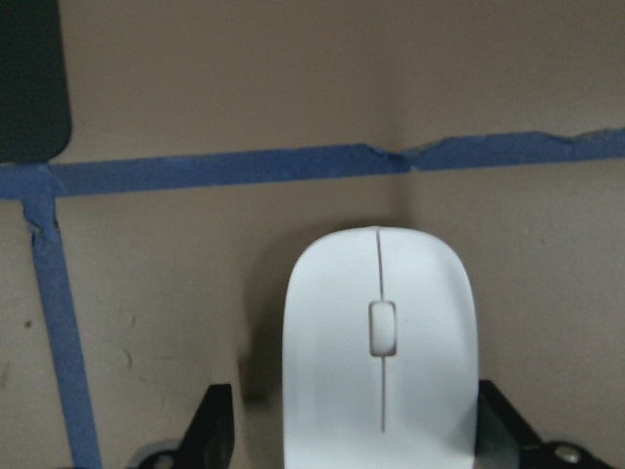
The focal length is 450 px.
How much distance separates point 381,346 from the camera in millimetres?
133

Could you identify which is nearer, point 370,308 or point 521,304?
point 370,308

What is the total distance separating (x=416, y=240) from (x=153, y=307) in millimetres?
88

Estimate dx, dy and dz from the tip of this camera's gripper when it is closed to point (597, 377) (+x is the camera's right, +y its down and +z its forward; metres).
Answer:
(0.089, -0.007, 0.001)

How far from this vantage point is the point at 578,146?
144 mm

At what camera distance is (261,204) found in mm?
146

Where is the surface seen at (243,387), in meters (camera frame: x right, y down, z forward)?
(-0.025, 0.053, 0.158)

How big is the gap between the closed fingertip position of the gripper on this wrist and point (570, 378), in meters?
0.079

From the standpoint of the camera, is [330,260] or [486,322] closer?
[330,260]

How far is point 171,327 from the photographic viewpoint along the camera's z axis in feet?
0.502

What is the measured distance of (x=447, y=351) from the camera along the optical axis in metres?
0.134

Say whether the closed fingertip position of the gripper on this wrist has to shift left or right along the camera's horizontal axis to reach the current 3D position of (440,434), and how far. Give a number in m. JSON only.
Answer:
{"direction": "right", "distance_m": 0.026}

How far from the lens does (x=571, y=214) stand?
0.488ft

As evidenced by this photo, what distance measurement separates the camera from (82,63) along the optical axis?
0.445ft

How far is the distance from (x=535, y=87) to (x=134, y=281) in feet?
0.466

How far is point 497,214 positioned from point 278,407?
0.100 metres

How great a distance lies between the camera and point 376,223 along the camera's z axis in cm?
14.8

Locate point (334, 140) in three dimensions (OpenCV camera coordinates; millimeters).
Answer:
(6, -30, 142)

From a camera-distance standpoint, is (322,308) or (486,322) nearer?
(322,308)

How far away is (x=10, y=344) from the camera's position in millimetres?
153

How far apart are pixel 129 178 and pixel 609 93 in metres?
0.153

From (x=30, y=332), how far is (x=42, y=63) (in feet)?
0.286

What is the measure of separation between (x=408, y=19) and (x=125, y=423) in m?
0.163

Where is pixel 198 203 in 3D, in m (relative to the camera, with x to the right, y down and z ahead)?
(-0.037, -0.010, 0.145)
